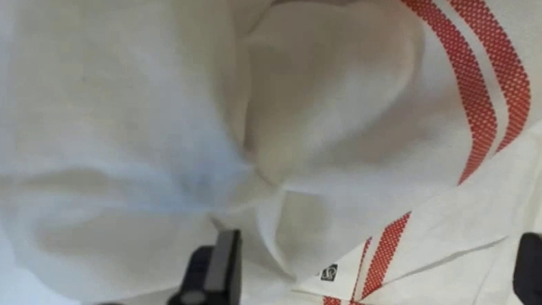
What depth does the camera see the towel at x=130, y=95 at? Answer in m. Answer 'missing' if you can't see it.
0.172
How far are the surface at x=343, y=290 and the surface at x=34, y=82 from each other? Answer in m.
0.184
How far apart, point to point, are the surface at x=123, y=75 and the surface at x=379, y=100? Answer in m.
0.093
